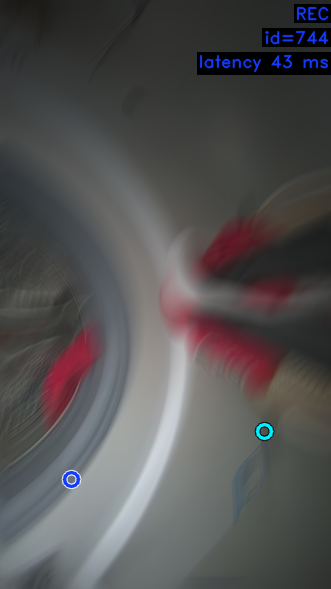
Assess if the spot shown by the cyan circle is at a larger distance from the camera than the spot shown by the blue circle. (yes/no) Yes
